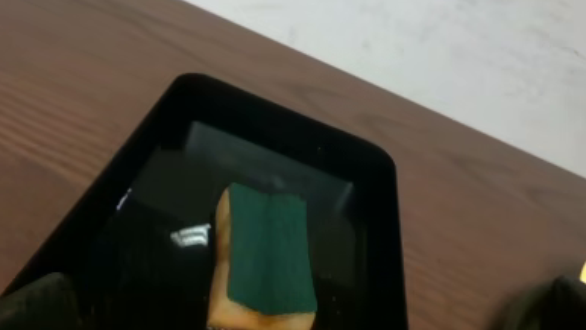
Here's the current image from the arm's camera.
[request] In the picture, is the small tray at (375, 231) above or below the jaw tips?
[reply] above
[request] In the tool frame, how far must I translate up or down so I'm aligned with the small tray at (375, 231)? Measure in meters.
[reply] down 0.159 m
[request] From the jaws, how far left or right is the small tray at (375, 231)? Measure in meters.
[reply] right 0.049 m
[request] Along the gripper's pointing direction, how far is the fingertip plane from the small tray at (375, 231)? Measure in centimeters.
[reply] 22.6 cm
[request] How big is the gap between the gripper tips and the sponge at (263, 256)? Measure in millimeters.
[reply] 190 mm
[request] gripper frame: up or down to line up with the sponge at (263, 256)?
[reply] down
